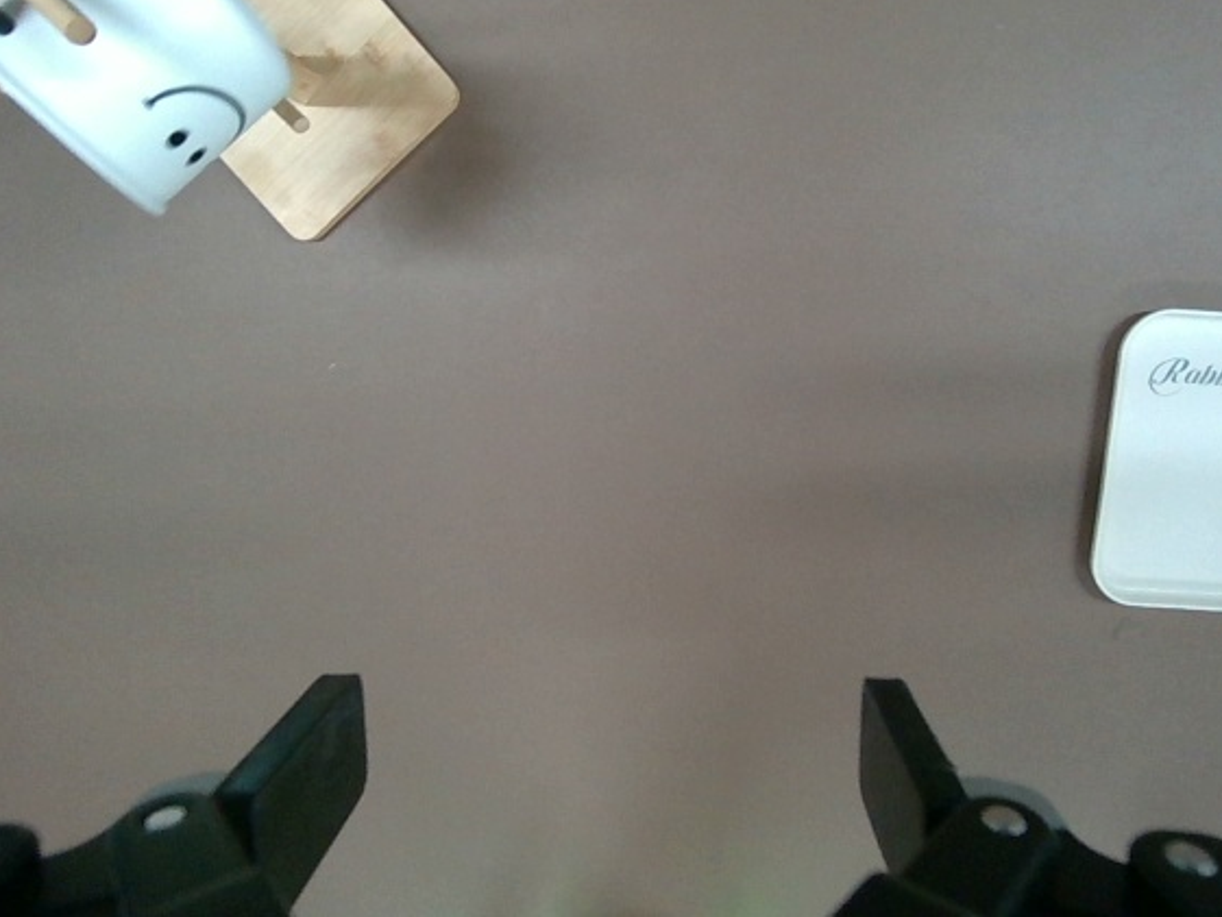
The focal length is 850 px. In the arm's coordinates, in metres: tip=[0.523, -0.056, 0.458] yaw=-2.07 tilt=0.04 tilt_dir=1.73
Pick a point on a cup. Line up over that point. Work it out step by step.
Cup: pixel (136, 68)
Where the gripper would land: (673, 416)
Gap right in the image ~ -0.196 m
Gap up in the image ~ 0.176 m
Image right, in the arm's axes = (cos(yaw), sin(yaw)) = (cos(-2.07), sin(-2.07)) = (-0.479, -0.878)
Image up, in the arm's axes = (-sin(yaw), cos(yaw)) = (0.878, -0.479)
Move = gap right * image right + gap up * image up = -0.196 * (-0.479, -0.878) + 0.176 * (0.878, -0.479) = (0.248, 0.088) m
Goal = tip + move = (0.523, -0.056) + (0.248, 0.088) = (0.771, 0.032) m
Length of the move = sqrt(0.248**2 + 0.088**2) = 0.263 m
Lined up before the move (within 0.02 m)? 0.263 >= 0.02, so no
